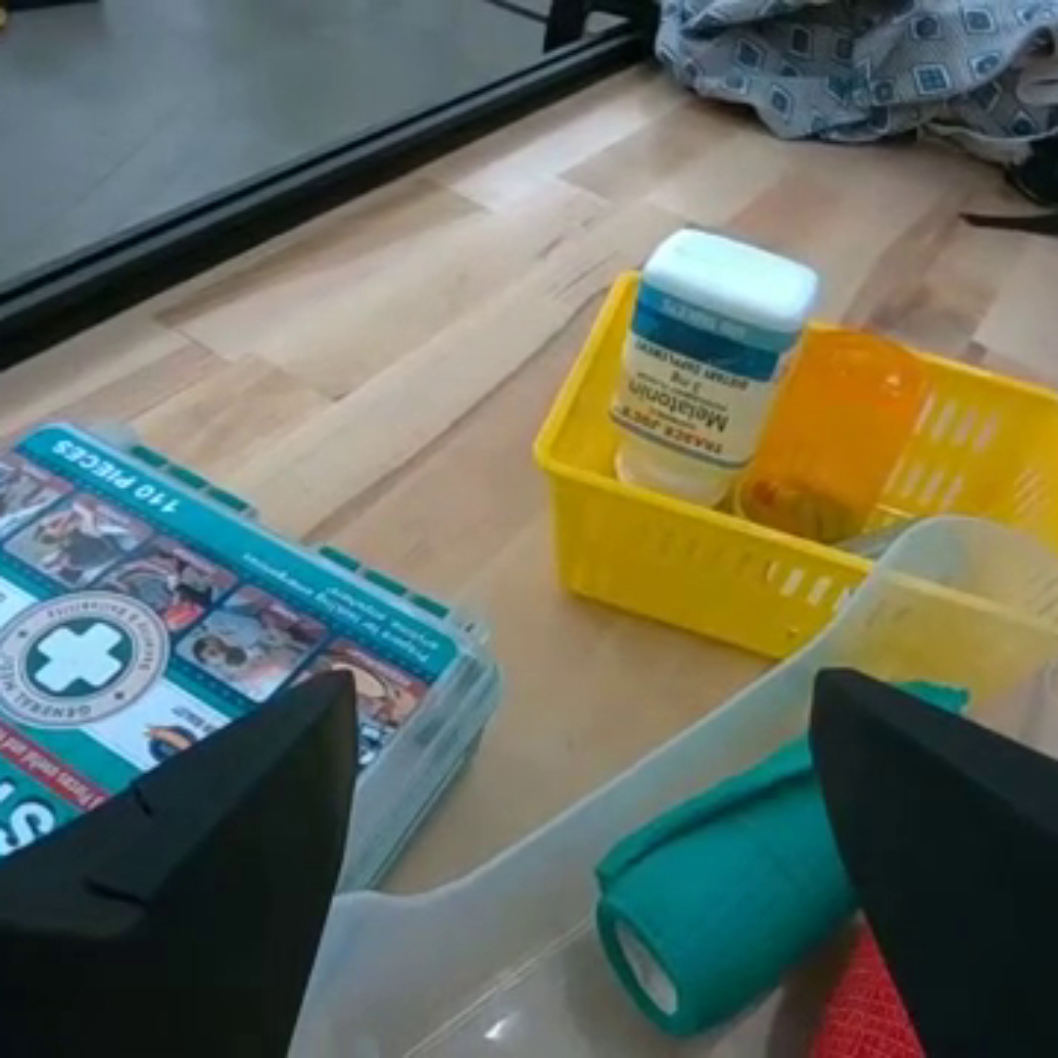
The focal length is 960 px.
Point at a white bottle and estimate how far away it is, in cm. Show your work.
Position in the image: (727, 295)
Endpoints: (628, 343), (773, 392)
Apparent span = sqrt((773 - 628)^2 + (392 - 343)^2) = 153 px
Physical span: about 4.4 cm
Depth = focal length * physical span / apparent span = 960 * 4.4 / 153 = 27.6 cm
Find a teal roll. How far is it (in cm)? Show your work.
Position in the image: (727, 897)
Endpoints: (681, 806), (781, 973)
Apparent span = sqrt((781 - 681)^2 + (973 - 806)^2) = 195 px
Physical span: about 3.9 cm
Depth = focal length * physical span / apparent span = 960 * 3.9 / 195 = 19.2 cm
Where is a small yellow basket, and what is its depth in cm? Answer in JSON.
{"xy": [656, 556], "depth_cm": 26.2}
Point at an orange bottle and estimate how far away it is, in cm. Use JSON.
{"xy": [844, 412], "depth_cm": 29.6}
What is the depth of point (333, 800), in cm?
9.4
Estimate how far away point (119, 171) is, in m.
2.08
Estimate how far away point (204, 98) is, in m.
2.40
